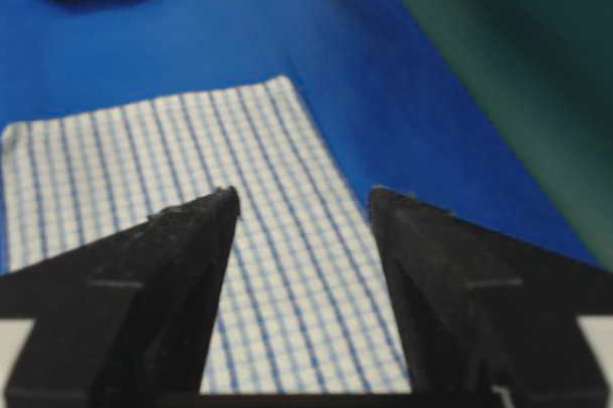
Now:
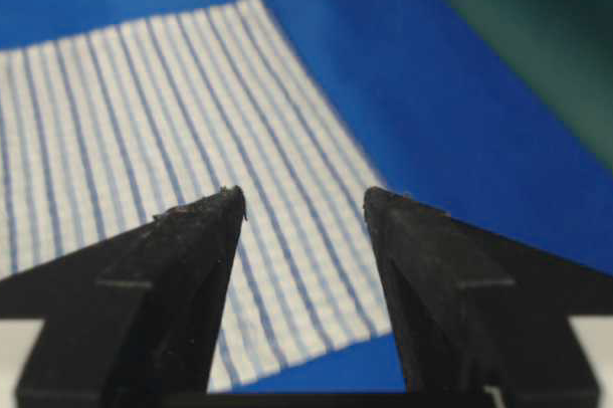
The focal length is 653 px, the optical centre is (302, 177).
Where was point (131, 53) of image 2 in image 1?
[165, 133]
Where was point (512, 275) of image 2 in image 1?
on the gripper
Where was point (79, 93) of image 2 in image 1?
[115, 173]
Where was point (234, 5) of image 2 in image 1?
[264, 84]
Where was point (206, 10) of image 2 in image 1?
[237, 88]
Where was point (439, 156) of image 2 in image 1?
hidden
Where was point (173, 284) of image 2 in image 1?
on the gripper
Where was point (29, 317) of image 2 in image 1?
on the gripper
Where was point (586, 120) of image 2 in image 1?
[598, 234]
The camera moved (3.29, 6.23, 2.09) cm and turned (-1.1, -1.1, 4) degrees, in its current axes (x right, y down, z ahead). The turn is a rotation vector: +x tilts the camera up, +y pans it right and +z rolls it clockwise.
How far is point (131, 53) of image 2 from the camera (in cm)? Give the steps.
In image 1: (165, 133)
Lens distortion: small
With the camera's turn undone = (165, 133) rotated by (1.1, 1.1, -4) degrees = (175, 130)
Shift in y = 130 − 53 = 77 px
Pixels from centre = 130 − 177 = -47 px
Depth = (focal length × move down − pixels from centre × move ahead) ÷ shift = (653 × 6.23 − (-47) × 2.09) ÷ 77 = (4068.19 − (-98.23)) ÷ 77 = 4166.42 ÷ 77 = 54.1 cm
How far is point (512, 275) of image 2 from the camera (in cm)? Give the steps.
In image 1: it moves with the camera, so can't triangulate
Depth by eye ≈ 9.1 cm
